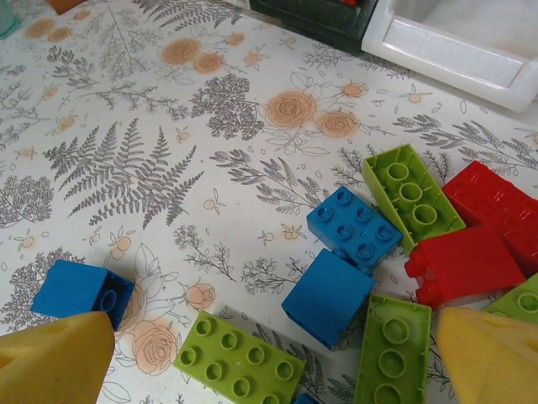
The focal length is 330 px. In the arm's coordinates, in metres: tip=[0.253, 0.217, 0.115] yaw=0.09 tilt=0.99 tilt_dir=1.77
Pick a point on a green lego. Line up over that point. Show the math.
Green lego: pixel (239, 366)
Going straight down, the gripper lands at: (300, 358)
Gap right in the picture ~ -0.031 m
Gap up in the picture ~ -0.003 m
Picture right, in the arm's axes = (cos(yaw), sin(yaw)) = (cos(0.09), sin(0.09)) = (0.996, 0.090)
Picture up, in the arm's axes = (-sin(yaw), cos(yaw)) = (-0.090, 0.996)
Move = gap right * picture right + gap up * picture up = -0.031 * (0.996, 0.090) + (-0.003) * (-0.090, 0.996) = (-0.031, -0.006) m
Target = tip + move = (0.253, 0.217) + (-0.031, -0.006) = (0.222, 0.211) m
Length of the move = sqrt((-0.031)**2 + (-0.006)**2) = 0.032 m
Lined up to begin with (within 0.02 m)? 0.032 >= 0.02, so no
